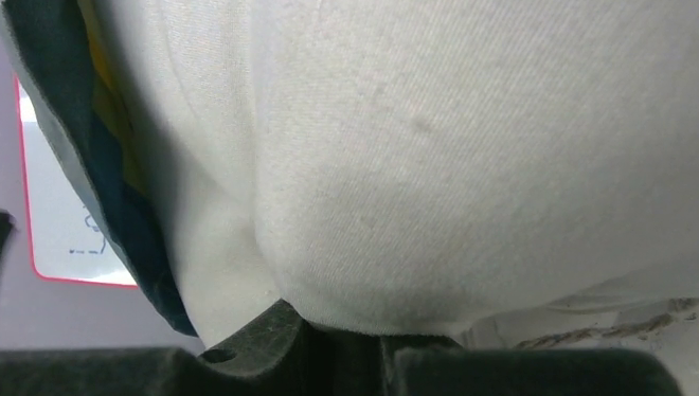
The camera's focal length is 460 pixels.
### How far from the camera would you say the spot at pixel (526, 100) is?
Approx. 6.4 centimeters

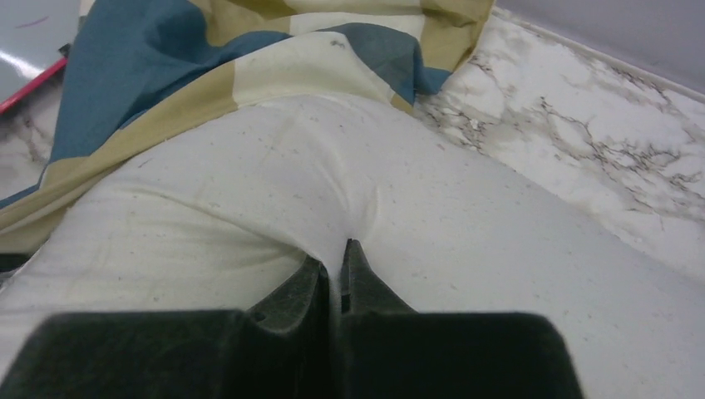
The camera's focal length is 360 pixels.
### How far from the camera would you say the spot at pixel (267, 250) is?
Approx. 13.4 centimeters

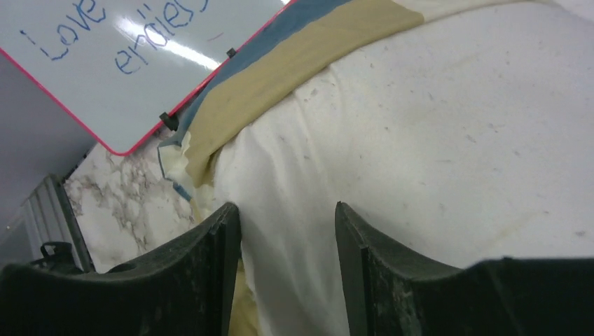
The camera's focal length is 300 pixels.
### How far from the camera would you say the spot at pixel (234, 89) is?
Approx. 21.4 centimeters

